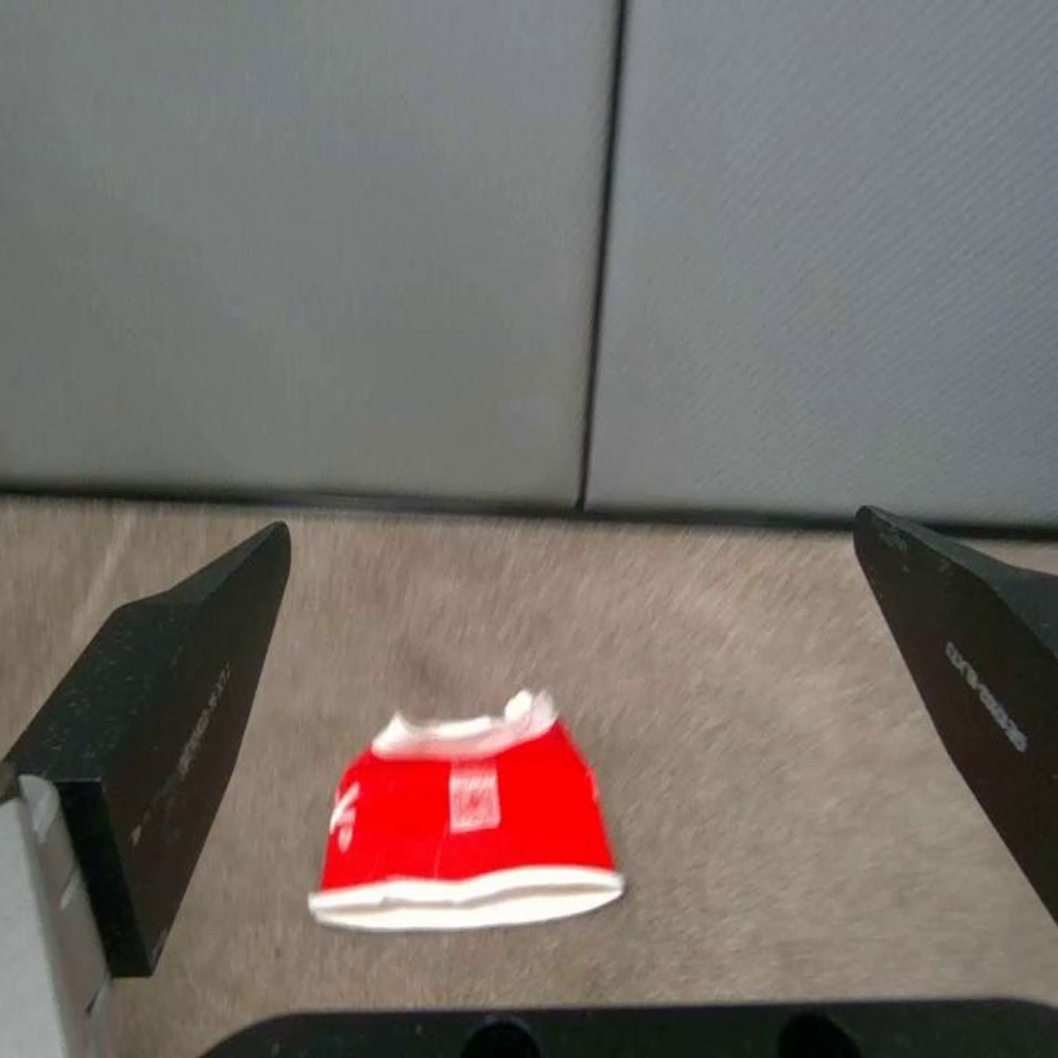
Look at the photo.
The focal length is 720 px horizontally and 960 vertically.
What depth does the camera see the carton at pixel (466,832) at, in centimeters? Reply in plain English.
Looking through the camera, the carton at pixel (466,832) is about 39.8 cm away.
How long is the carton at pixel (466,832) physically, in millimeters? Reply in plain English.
The actual length of the carton at pixel (466,832) is close to 157 mm.
